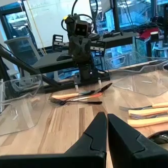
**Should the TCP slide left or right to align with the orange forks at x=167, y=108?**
The orange forks at x=167, y=108? right.

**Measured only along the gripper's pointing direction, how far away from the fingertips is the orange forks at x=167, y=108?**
It's 11.5 inches.

